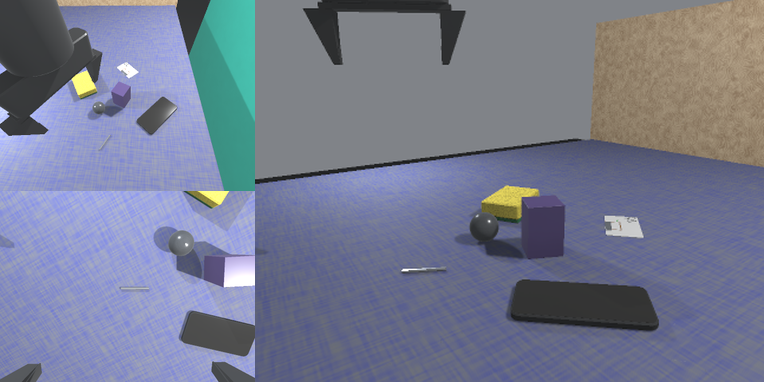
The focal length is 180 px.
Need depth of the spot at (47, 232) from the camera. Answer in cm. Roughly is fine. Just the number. 32
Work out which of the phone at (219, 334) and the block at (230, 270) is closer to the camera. block
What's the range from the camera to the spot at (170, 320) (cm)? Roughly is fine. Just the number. 36
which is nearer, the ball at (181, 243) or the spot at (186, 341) ball at (181, 243)
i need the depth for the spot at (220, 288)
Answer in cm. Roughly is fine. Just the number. 35
